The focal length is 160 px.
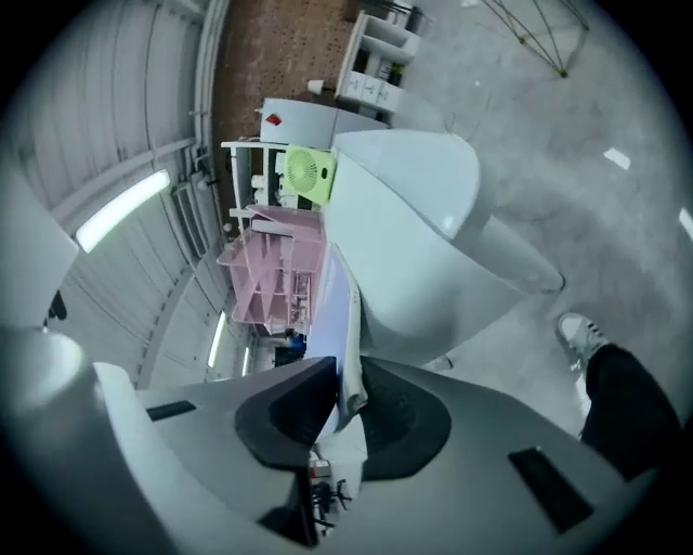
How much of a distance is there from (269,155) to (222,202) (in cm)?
155.4

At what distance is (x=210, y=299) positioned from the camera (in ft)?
10.120

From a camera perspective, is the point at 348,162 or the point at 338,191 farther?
the point at 338,191

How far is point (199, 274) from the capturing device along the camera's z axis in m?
2.599

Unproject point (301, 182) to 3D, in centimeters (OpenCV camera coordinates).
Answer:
(-11.9, -26.0, 40.7)

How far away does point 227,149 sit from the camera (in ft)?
5.951

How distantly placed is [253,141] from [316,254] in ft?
8.116

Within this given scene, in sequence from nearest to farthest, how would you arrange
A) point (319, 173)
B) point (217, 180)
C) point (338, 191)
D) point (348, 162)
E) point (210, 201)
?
point (348, 162) → point (338, 191) → point (319, 173) → point (217, 180) → point (210, 201)

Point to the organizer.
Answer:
(275,271)

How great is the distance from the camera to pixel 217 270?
331.8 centimetres

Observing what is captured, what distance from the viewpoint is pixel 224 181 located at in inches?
86.17

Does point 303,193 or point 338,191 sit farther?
point 303,193

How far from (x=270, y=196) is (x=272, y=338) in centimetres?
556.8

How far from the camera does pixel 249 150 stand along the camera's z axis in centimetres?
186.3

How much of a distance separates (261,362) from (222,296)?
308.3cm

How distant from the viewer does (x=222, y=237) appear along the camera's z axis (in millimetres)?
2957

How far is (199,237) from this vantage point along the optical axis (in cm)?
217.9

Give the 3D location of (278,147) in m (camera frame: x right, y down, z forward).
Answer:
(-0.774, -1.519, 1.555)
